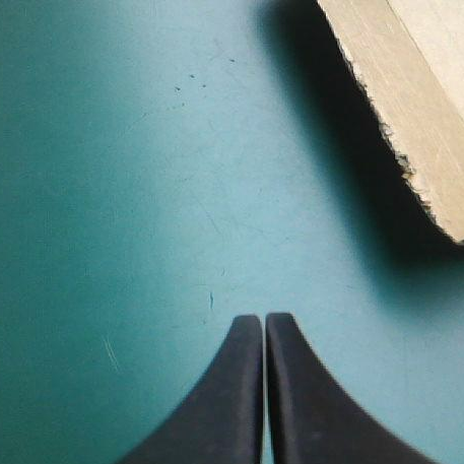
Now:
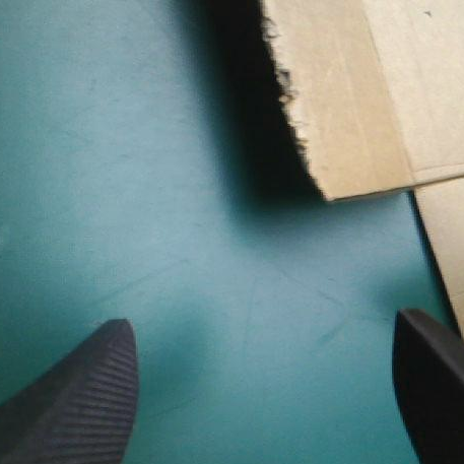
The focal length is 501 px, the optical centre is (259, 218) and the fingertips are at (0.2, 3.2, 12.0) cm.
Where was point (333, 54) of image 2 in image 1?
[439, 143]
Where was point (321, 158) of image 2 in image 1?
[444, 215]
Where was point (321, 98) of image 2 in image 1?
[436, 173]
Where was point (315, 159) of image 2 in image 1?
[439, 215]
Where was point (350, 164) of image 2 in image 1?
out of view
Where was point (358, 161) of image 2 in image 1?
out of view
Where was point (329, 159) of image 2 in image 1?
[451, 216]
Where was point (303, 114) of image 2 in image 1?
[423, 184]
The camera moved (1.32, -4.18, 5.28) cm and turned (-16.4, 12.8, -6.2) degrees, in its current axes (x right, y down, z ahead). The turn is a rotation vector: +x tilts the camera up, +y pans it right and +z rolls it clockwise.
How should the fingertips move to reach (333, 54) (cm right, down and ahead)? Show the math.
In image 1: (439, 143)
Lens distortion: small
Corrected for the turn = (439, 143) rotated by (16.4, -12.8, 6.2) degrees = (344, 9)
Parallax in y = 9 − 54 = -45 px
Pixels from centre = 9 − 218 = -209 px
Depth = (focal length × move down − pixels from centre × move ahead) / parallax = (501 × (-4.18) − (-209) × 5.28) / (-45) = (-2094.18 − (-1103.52)) / (-45) = -990.66 / (-45) = 22.0 cm
Right of the camera = (x − centre x) × depth / focal length = (333 − 259) × 22.0 / 501 = 3.2 cm
Down from the camera = (y − centre y) × depth / focal length = (54 − 218) × 22.0 / 501 = -7.2 cm
From the fingertips = (right, down, depth) − fingertips = (3.2, -7.2, 22.0) − (0.2, 3.2, 12.0) = (3.0, -10.4, 10.0) cm
Between the fingers? no
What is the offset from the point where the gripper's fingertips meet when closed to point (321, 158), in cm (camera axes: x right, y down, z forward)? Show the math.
In image 1: (444, 215)
Lens distortion: small
Corrected for the turn = (444, 215) rotated by (16.4, -12.8, 6.2) degrees = (336, 85)
Parallax in y = 85 − 158 = -73 px
Pixels from centre = 85 − 218 = -133 px
Depth = (focal length × move down − pixels from centre × move ahead) / parallax = (501 × (-4.18) − (-133) × 5.28) / (-73) = (-2094.18 − (-702.24)) / (-73) = -1391.94 / (-73) = 19.1 cm
Right of the camera = (x − centre x) × depth / focal length = (321 − 259) × 19.1 / 501 = 2.4 cm
Down from the camera = (y − centre y) × depth / focal length = (158 − 218) × 19.1 / 501 = -2.3 cm
From the fingertips = (right, down, depth) − fingertips = (2.4, -2.3, 19.1) − (0.2, 3.2, 12.0) = (2.2, -5.5, 7.1) cm
Between the fingers? no
